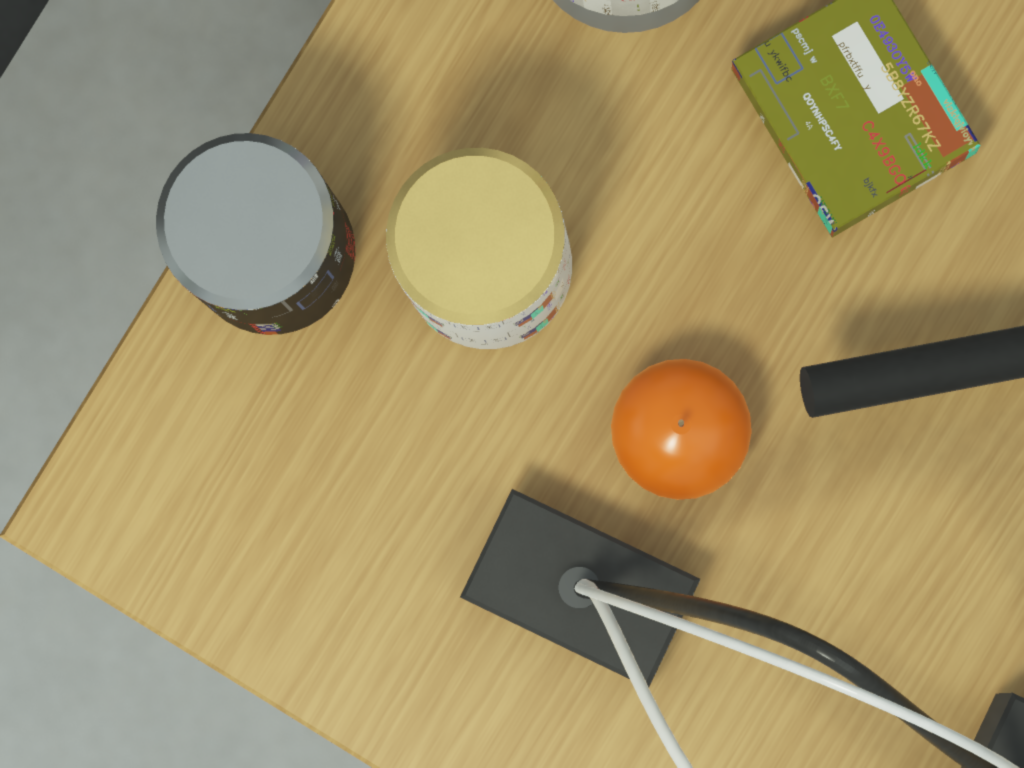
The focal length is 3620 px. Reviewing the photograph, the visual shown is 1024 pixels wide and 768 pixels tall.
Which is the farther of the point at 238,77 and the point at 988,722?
the point at 238,77

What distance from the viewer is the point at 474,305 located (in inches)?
58.60

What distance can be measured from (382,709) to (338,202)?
223 mm

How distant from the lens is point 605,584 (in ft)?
4.979

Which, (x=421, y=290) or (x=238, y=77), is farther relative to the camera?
(x=238, y=77)

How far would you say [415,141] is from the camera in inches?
63.27

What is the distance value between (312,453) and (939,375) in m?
0.280

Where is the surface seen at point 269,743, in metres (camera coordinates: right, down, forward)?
(-0.167, 0.247, 2.489)

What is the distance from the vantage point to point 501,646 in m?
1.585

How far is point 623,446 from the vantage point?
1.548m

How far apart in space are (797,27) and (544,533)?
0.810 ft

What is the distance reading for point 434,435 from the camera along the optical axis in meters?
1.595

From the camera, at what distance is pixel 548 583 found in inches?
61.15

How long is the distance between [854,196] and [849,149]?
0.068ft

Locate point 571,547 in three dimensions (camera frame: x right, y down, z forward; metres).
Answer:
(0.026, 0.070, 1.554)

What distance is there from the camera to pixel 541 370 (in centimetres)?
159.5

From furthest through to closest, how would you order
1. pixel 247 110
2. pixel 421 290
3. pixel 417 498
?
1. pixel 247 110
2. pixel 417 498
3. pixel 421 290
